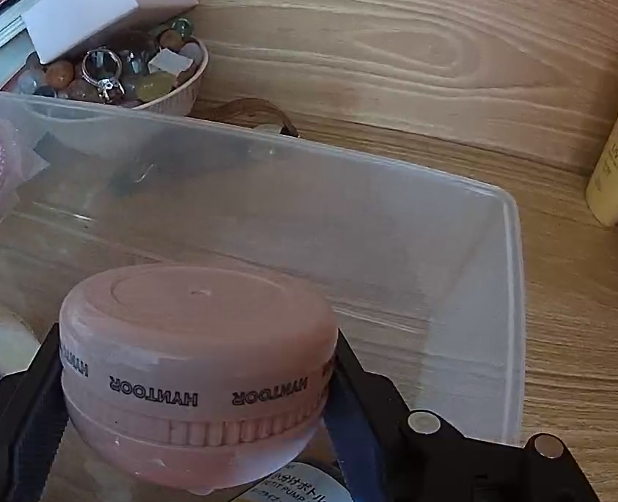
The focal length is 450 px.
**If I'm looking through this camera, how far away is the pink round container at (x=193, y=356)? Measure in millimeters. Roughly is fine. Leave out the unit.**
72

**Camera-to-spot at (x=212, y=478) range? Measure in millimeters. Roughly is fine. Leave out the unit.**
78

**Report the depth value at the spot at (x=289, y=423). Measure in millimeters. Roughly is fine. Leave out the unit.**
84

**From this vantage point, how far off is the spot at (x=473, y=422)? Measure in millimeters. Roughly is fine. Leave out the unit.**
114

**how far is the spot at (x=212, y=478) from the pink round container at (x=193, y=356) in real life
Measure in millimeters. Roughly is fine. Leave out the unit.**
27

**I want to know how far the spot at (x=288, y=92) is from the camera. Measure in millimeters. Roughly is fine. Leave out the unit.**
279

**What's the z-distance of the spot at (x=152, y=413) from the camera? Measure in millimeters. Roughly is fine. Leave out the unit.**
72

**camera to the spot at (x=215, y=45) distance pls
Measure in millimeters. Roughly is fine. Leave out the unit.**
260

